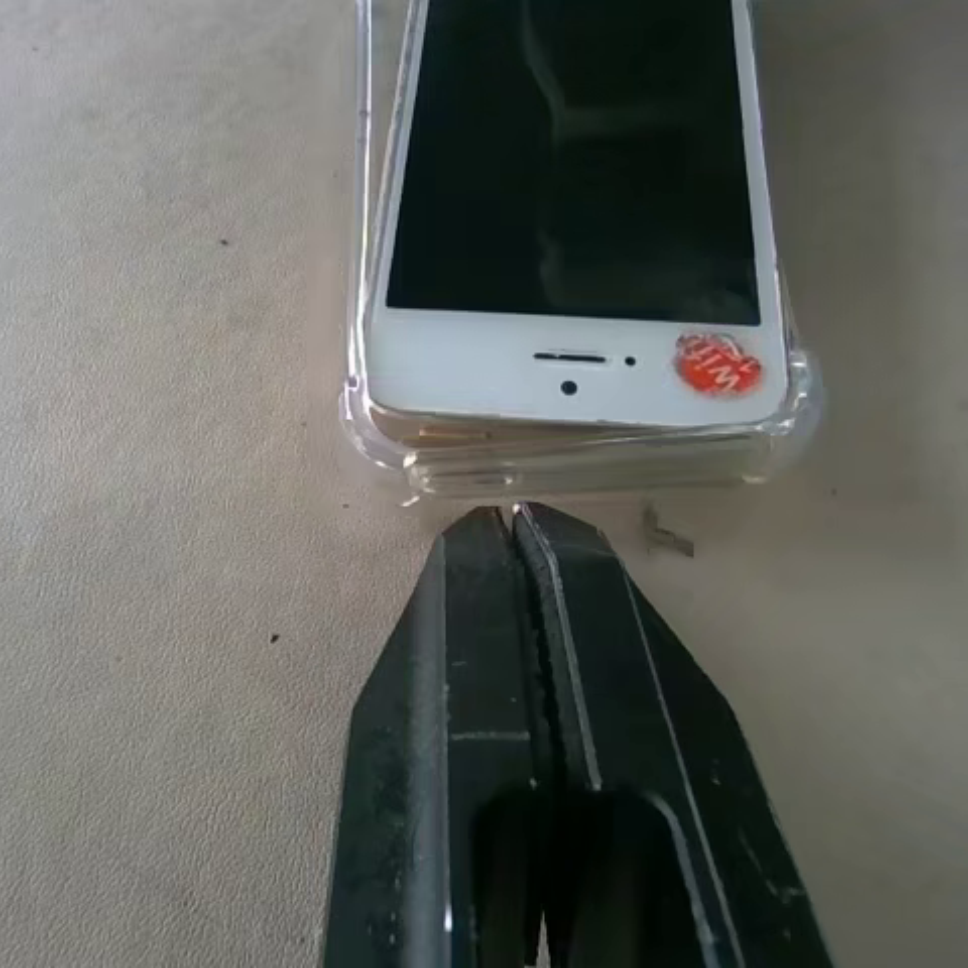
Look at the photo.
Please report the distance between the lens and the small red sticker at (718, 364). (Unit: inches) Return JSON. -> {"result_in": 4.0}
Would you mind estimating how wide the small red sticker at (718, 364) is, in inches? Return JSON. -> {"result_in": 0.4}
